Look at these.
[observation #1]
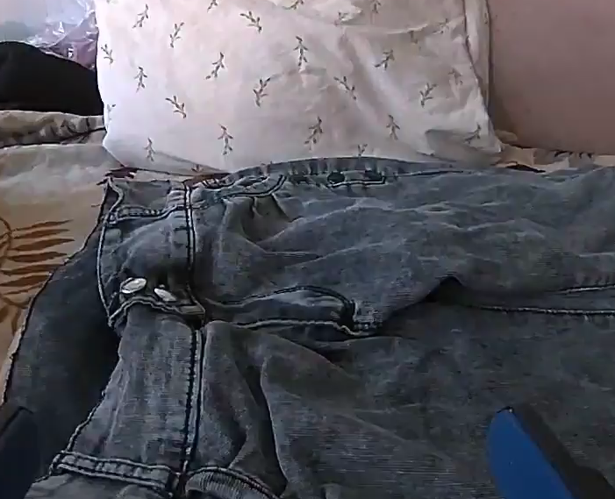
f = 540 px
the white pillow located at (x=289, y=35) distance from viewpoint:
0.441 meters
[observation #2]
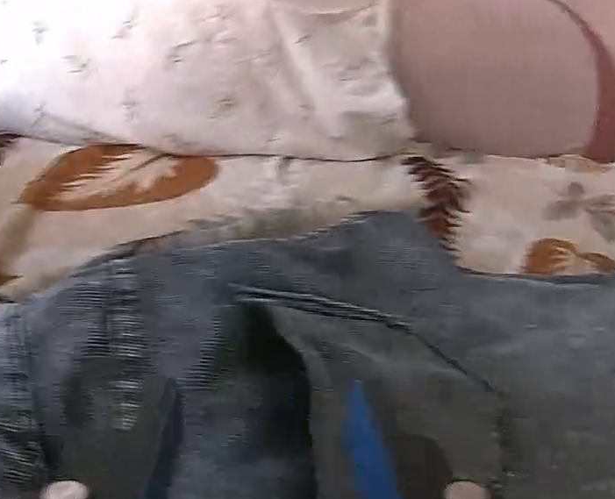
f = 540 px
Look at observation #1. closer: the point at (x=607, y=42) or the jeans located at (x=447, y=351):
the jeans located at (x=447, y=351)
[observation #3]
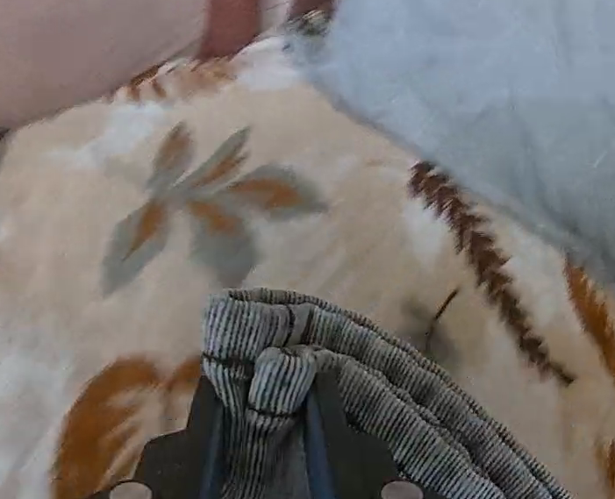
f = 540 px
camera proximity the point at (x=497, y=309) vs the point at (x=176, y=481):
the point at (x=176, y=481)
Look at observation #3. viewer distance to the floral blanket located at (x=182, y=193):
0.337 meters
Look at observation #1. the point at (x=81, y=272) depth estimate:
0.332 meters
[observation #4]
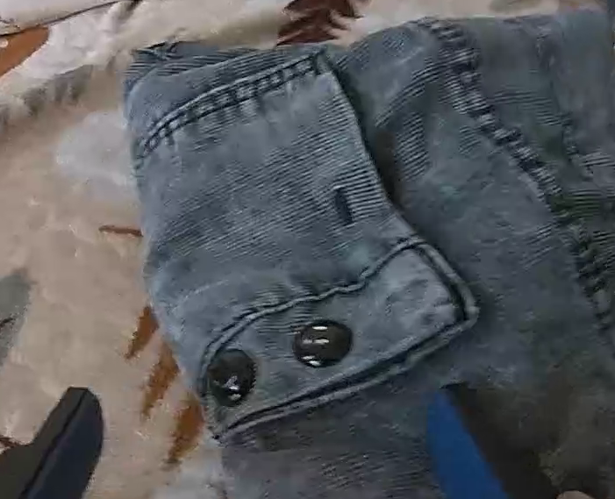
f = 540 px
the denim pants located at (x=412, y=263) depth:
0.131 meters
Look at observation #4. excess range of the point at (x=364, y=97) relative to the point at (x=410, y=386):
0.042 meters
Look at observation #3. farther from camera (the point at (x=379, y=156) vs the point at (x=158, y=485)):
the point at (x=379, y=156)
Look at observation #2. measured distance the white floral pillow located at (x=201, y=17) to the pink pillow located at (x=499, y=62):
0.380 meters
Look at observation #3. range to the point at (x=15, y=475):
0.186 meters
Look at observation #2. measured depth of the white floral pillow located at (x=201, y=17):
0.397 meters
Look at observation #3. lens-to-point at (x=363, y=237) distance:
0.364 meters
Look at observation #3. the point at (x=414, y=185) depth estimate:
0.430 meters
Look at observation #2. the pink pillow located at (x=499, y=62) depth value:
0.599 meters
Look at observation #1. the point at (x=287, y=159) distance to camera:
0.466 meters
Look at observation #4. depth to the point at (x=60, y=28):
0.327 meters
